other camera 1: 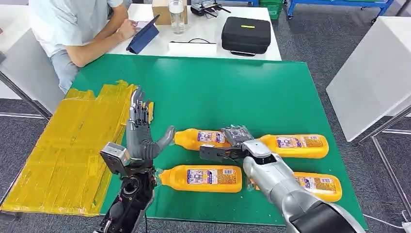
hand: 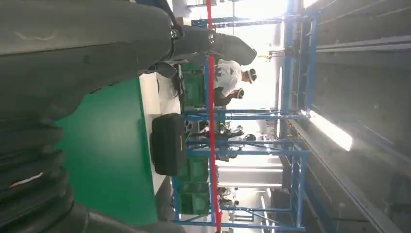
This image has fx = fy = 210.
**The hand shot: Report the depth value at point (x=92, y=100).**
50.7 centimetres

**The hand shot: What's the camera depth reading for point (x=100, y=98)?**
53.3 centimetres

